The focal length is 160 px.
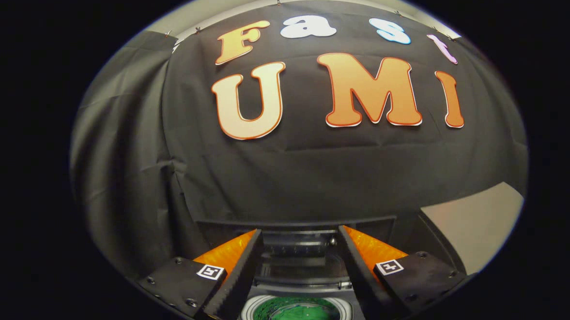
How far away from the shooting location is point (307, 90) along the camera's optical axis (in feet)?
1.620

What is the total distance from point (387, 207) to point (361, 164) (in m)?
0.249

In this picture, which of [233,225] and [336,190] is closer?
[233,225]

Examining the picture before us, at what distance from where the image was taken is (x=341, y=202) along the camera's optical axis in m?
0.548

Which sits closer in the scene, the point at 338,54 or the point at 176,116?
the point at 338,54

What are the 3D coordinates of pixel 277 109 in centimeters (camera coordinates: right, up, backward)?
(-2.9, 20.9, -53.6)

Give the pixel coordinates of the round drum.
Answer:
(250, 311)

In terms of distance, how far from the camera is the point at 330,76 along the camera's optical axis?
458 millimetres

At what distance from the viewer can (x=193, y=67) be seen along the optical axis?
549 mm

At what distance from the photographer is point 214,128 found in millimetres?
622

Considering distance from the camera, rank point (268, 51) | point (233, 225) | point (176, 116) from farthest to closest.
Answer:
point (176, 116)
point (268, 51)
point (233, 225)

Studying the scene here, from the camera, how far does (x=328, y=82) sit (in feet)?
1.536

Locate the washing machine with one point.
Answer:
(299, 273)

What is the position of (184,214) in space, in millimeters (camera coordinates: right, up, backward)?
(-500, -299, -598)

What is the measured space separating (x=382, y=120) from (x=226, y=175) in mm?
675

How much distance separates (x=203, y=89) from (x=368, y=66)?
71.3cm

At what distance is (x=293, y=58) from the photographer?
474mm

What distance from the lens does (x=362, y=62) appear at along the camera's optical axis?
41.0 cm

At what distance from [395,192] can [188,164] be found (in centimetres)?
90.4
